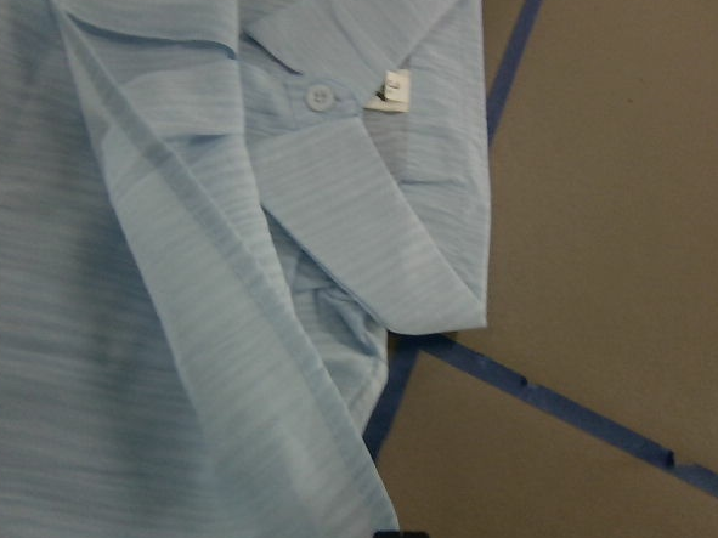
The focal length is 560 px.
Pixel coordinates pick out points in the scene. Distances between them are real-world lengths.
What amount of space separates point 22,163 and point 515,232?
19.8cm

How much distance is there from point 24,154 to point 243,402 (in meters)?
0.12

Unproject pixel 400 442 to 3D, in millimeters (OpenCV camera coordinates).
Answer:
(15, 62, 202)

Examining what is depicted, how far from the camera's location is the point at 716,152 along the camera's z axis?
323mm

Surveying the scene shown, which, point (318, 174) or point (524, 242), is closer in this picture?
point (318, 174)

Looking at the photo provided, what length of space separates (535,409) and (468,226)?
80mm

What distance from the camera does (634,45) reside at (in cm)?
33.5

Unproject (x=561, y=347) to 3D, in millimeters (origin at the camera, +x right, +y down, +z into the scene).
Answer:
(86, 34, 240)

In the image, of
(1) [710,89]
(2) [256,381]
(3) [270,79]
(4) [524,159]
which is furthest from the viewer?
(1) [710,89]

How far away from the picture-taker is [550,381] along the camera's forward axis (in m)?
0.23

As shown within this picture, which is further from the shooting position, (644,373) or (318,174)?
(644,373)

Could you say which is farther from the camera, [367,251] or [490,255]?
[490,255]

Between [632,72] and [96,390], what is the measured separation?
1.053 ft

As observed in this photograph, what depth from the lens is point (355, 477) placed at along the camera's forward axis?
16.6cm

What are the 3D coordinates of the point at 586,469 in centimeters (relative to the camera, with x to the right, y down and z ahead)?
(8.9, 7.9, 22.3)

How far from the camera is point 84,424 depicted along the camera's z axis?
6.72 inches

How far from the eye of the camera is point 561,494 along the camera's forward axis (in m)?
0.22

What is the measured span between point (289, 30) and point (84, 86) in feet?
0.31

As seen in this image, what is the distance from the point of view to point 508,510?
0.21 m

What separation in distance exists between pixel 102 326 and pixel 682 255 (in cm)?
26.7

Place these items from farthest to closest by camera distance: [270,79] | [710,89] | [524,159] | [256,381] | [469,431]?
[710,89] > [524,159] > [270,79] > [469,431] > [256,381]

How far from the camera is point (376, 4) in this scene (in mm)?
275

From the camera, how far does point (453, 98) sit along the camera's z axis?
0.27 meters
